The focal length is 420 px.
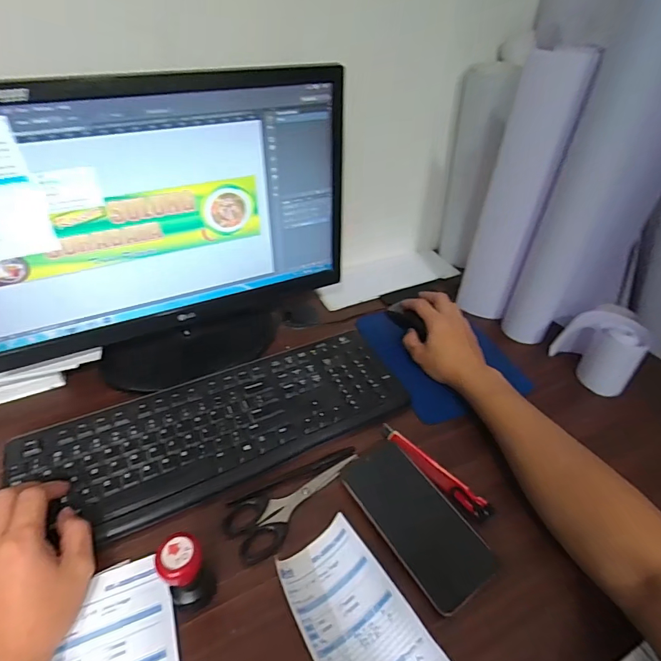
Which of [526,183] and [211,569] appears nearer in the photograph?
[211,569]

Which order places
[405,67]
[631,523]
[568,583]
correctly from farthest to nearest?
[405,67], [568,583], [631,523]

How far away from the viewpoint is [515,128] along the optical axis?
0.504 meters

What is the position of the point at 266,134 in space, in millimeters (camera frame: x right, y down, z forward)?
(-69, -211, 447)

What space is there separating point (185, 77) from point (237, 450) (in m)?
0.377

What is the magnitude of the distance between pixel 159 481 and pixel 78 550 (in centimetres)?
9.0

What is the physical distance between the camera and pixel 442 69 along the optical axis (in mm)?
613

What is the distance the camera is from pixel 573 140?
47.7 cm

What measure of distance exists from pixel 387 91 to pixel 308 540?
0.642m

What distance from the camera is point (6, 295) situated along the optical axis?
42.8 cm

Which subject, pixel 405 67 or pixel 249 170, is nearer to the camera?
pixel 249 170

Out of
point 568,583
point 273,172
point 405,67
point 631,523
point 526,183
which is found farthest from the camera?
point 405,67

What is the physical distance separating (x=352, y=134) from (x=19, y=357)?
0.581 m

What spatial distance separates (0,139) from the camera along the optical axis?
353mm

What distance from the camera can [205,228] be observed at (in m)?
0.478

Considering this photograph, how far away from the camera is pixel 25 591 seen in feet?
1.045

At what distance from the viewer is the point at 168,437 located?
471 millimetres

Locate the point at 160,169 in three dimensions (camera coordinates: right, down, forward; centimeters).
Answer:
(-17.2, -16.3, 42.3)

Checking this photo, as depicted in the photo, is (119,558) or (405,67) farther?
(405,67)

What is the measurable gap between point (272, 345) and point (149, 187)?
265 millimetres

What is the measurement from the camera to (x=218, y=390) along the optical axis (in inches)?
20.63

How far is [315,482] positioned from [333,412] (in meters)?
0.085

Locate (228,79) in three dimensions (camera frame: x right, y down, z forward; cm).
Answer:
(-9.9, -24.5, 40.5)
